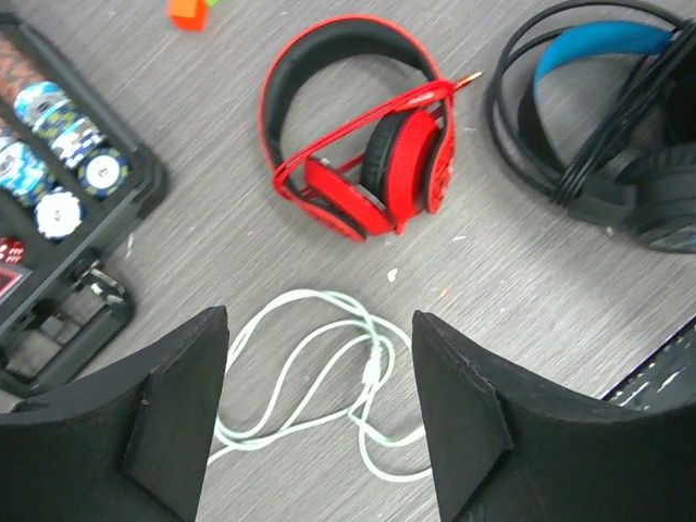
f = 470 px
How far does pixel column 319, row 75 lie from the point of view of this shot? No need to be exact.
42cm
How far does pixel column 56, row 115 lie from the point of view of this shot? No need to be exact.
37cm
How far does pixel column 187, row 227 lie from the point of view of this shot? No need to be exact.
42cm
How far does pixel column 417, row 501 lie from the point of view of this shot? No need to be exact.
40cm
